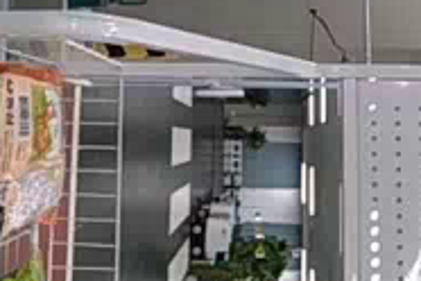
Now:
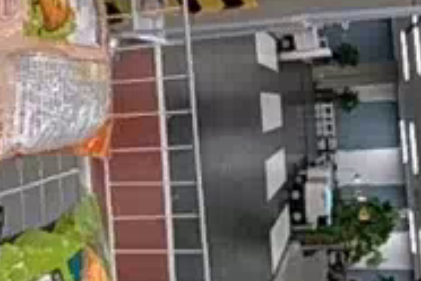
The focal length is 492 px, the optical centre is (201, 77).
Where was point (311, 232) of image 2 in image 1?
[209, 267]
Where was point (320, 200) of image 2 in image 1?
[220, 236]
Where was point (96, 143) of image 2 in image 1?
[48, 215]
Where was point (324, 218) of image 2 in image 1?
[222, 254]
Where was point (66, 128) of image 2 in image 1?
[37, 211]
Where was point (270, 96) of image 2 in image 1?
[181, 130]
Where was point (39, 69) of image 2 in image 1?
[31, 181]
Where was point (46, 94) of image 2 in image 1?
[31, 194]
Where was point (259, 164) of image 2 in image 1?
[164, 198]
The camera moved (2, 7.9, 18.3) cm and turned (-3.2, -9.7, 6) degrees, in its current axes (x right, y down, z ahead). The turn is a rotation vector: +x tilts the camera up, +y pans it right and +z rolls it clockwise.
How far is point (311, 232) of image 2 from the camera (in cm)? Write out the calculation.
Same point in image 1: (209, 267)
Lens distortion: small
Without the rotation = (209, 267) rotated by (3.2, 9.7, -6) degrees = (311, 233)
Parallax in y = 233 - 232 = 1 px, too small to triangulate
Depth by eye ≈ 841.3 cm
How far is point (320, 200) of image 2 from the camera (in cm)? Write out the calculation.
Same point in image 1: (220, 236)
Lens distortion: small
Without the rotation = (220, 236) rotated by (3.2, 9.7, -6) degrees = (319, 202)
Parallax in y = 202 - 200 = 2 px, too small to triangulate
Depth by eye ≈ 834.6 cm
